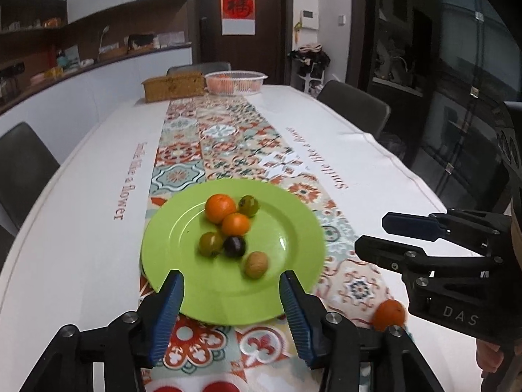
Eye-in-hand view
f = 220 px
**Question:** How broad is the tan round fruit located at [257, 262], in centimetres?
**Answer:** For the tan round fruit located at [257, 262], the width is 2.4 cm.

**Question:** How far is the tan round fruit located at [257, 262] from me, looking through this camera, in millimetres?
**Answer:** Seen from the camera, the tan round fruit located at [257, 262] lies at a depth of 225 mm.

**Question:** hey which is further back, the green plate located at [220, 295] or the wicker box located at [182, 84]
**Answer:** Comparing the wicker box located at [182, 84] and the green plate located at [220, 295], the more distant object is the wicker box.

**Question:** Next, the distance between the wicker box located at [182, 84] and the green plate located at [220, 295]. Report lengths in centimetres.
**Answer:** distance from the wicker box located at [182, 84] to the green plate located at [220, 295] is roughly 85.9 cm

